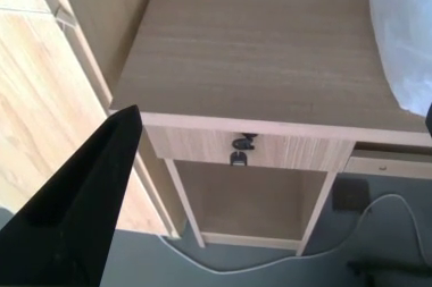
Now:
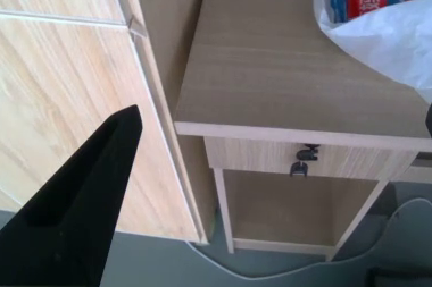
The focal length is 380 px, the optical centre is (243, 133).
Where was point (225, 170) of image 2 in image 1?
[176, 161]
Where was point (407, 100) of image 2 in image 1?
[341, 90]
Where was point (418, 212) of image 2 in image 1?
[391, 208]
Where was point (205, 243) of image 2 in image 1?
[176, 237]
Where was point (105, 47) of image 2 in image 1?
[36, 35]
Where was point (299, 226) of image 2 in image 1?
[268, 220]
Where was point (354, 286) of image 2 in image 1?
[323, 280]
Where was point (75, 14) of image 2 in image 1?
[2, 2]
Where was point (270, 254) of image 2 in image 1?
[241, 249]
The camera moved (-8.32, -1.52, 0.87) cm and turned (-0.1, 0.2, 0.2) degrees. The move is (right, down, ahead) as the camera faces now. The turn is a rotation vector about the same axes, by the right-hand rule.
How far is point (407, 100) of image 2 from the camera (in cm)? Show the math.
In image 1: (341, 90)
Lens distortion: small
With the camera's turn undone = (341, 90) rotated by (0.1, -0.2, -0.2) degrees = (339, 89)
Shift in x = 339 - 407 = -68 px
Pixels from centre = 339 - 243 = 96 px
Depth = (focal length · move right - pixels from centre · move ahead) / shift = (380 · (-8.32) - 96 · 0.87) / (-68) = (-3161.6 - 83.52) / (-68) = -3245.12 / (-68) = 47.7 cm
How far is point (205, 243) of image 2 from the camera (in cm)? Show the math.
In image 1: (176, 237)
Lens distortion: small
With the camera's turn undone = (176, 237) rotated by (0.1, -0.2, -0.2) degrees = (175, 237)
Shift in x = 175 - 205 = -30 px
Pixels from centre = 175 - 243 = -68 px
Depth = (focal length · move right - pixels from centre · move ahead) / shift = (380 · (-8.32) - (-68) · 0.87) / (-30) = (-3161.6 - (-59.16)) / (-30) = -3102.44 / (-30) = 103.4 cm
